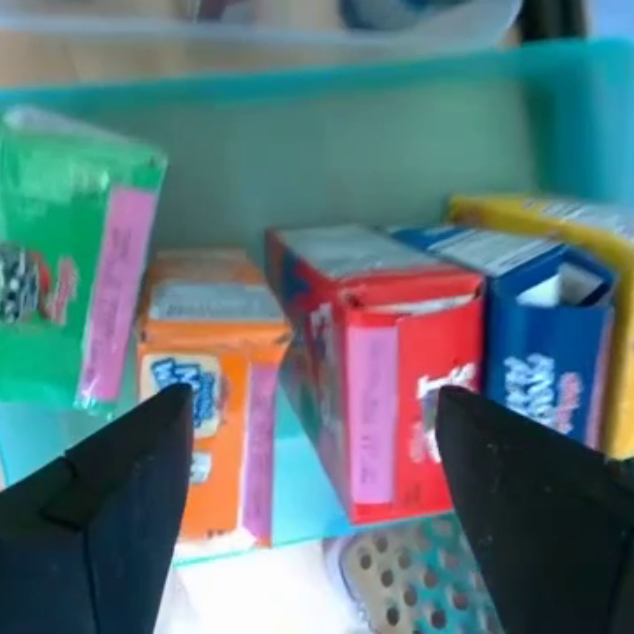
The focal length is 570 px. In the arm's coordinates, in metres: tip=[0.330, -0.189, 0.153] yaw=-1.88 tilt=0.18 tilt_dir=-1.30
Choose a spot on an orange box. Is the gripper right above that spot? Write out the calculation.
Orange box: at (217, 335)
Spot straight below the gripper: (282, 342)
Offset right in the picture ≈ -0.018 m
Offset up in the picture ≈ 0.003 m
Picture right, in the arm's axes = (cos(yaw), sin(yaw)) = (cos(-1.88), sin(-1.88)) = (-0.304, -0.953)
Picture up, in the arm's axes = (-sin(yaw), cos(yaw)) = (0.953, -0.304)
Move = offset right × picture right + offset up × picture up = -0.018 × (-0.304, -0.953) + 0.003 × (0.953, -0.304) = (0.008, 0.016) m
Goal = tip + move = (0.330, -0.189) + (0.008, 0.016) = (0.338, -0.173) m
Distance to move = √(0.008² + 0.016²) = 0.018 m
Lined up (within 0.02 m)? 0.018 < 0.02, so yes
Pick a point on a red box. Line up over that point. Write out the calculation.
Red box: at (381, 302)
Spot straight below the gripper: (282, 342)
Offset right in the picture ≈ 0.028 m
Offset up in the picture ≈ 0.009 m
Picture right, in the arm's axes = (cos(yaw), sin(yaw)) = (cos(-1.88), sin(-1.88)) = (-0.304, -0.953)
Picture up, in the arm's axes = (-sin(yaw), cos(yaw)) = (0.953, -0.304)
Move = offset right × picture right + offset up × picture up = 0.028 × (-0.304, -0.953) + 0.009 × (0.953, -0.304) = (0.000, -0.029) m
Goal = tip + move = (0.330, -0.189) + (0.000, -0.029) = (0.330, -0.218) m
Distance to move = √(0.000² + (-0.029)²) = 0.029 m
Lined up already (within 0.02 m)? 0.029 ≥ 0.02, so no
